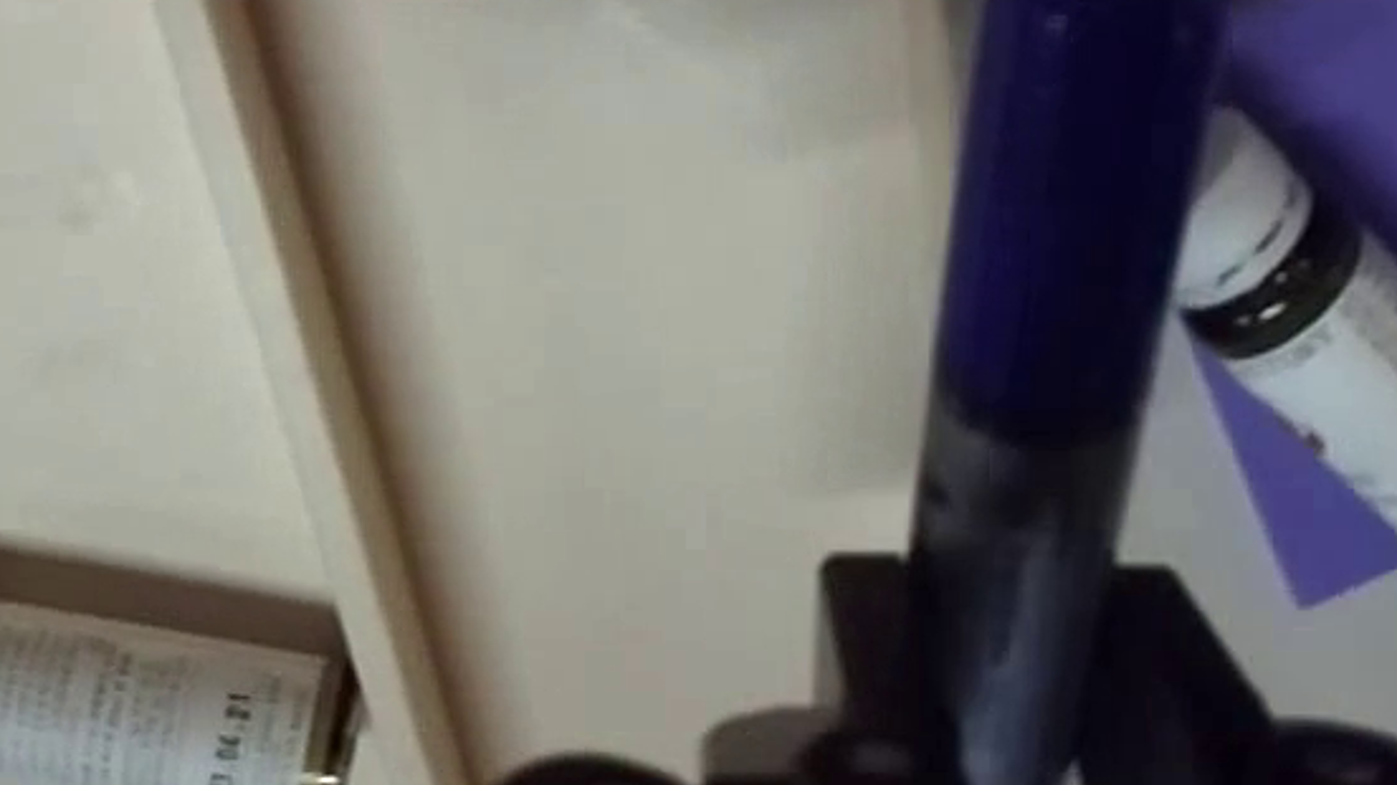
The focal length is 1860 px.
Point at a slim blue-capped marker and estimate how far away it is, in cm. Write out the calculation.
Pixel: (1099, 16)
Edges: (936, 361), (1146, 398)
Apparent size = √((1146 - 936)² + (398 - 361)²) = 213 px
Real size ≈ 1.7 cm
Depth = focal length × real size / apparent size = 1860 × 1.7 / 213 = 14.8 cm
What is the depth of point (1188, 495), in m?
0.271
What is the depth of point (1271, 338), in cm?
22.8
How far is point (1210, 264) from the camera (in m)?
0.225
